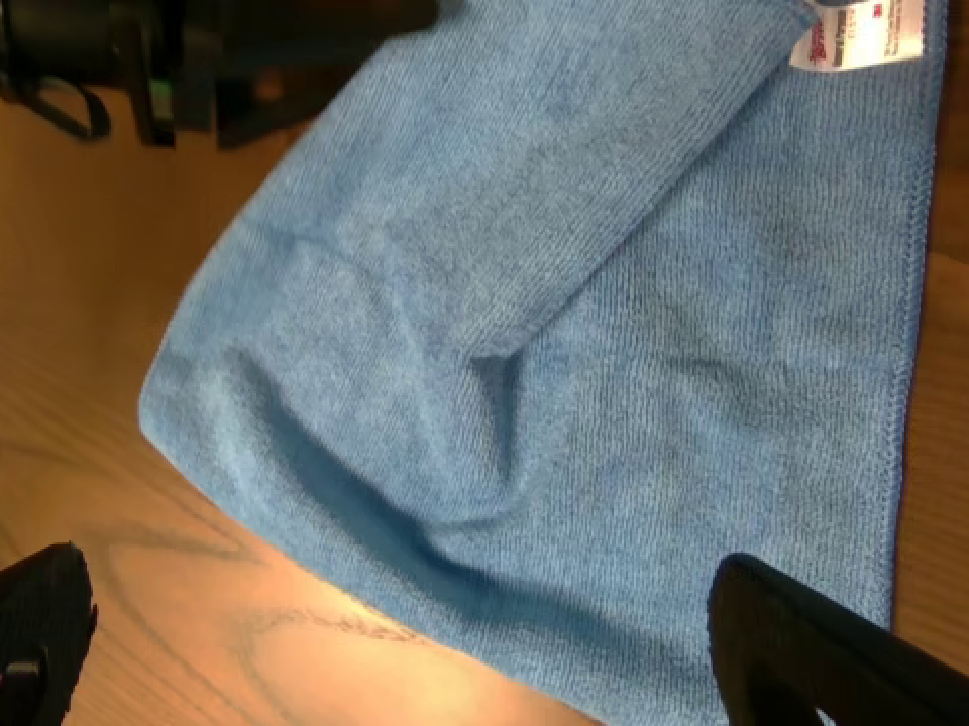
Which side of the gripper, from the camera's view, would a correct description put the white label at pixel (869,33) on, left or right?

right

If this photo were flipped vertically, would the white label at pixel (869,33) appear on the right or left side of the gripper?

right

